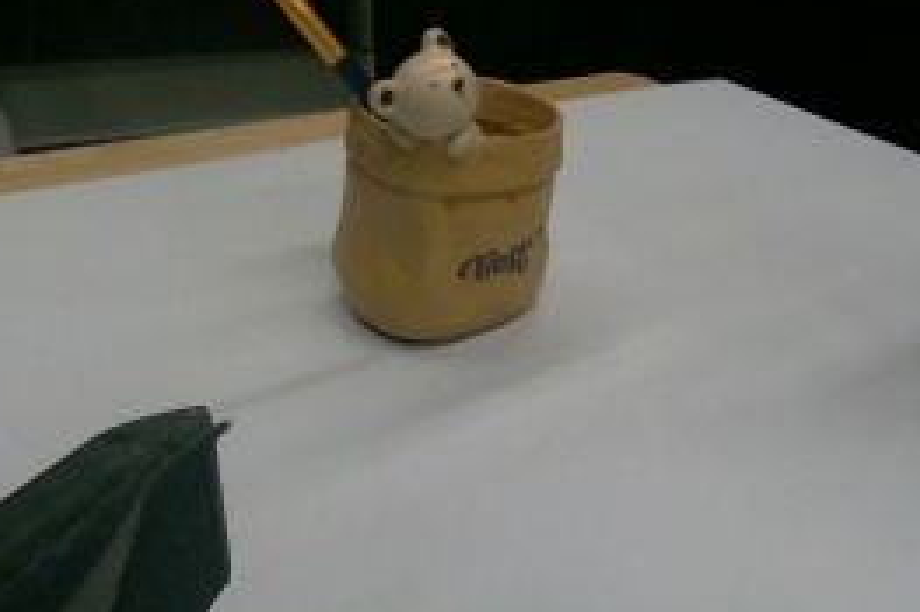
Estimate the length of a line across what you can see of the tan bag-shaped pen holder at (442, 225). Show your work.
True size ≈ 7.5 cm
Edge pixels: (342, 197), (547, 221)
Size in pixels = sqrt((547 - 342)^2 + (221 - 197)^2) = 206 px
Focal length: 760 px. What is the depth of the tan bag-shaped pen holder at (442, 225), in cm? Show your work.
Depth = focal length * true size / size in pixels = 760 * 7.5 / 206 = 27.7 cm
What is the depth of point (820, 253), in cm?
39.2
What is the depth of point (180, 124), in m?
1.558
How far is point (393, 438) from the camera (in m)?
0.244
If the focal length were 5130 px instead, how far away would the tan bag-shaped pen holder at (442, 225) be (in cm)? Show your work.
Depth = focal length * true size / size in pixels = 5130 * 7.5 / 206 = 186.8 cm
